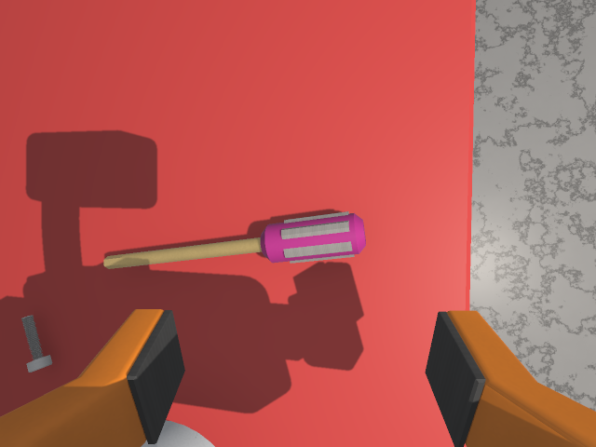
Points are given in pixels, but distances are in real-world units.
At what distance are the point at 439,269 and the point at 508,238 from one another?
816mm

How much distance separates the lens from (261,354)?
0.143 metres

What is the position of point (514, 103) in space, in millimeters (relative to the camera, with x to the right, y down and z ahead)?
(534, -295, 813)

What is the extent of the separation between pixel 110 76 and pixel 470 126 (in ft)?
0.561

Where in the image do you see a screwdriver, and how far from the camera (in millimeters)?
(273,243), 126 millimeters

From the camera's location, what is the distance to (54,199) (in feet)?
0.565

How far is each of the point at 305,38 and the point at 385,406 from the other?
0.514 ft

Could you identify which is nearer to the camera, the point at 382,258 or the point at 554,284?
the point at 382,258

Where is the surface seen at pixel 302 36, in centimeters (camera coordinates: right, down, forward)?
(0.2, -8.2, 14.5)

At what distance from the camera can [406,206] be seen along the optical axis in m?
0.132

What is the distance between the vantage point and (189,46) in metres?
0.158

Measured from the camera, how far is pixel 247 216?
0.482ft

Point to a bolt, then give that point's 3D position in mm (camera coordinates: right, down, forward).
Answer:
(34, 345), at (-130, 61, 163)

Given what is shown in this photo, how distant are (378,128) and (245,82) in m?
0.064

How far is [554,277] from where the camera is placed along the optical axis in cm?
77.7

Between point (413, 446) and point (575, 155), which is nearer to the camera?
point (413, 446)

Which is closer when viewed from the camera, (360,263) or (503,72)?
(360,263)

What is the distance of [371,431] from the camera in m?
0.131

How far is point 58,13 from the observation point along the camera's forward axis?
0.581 feet
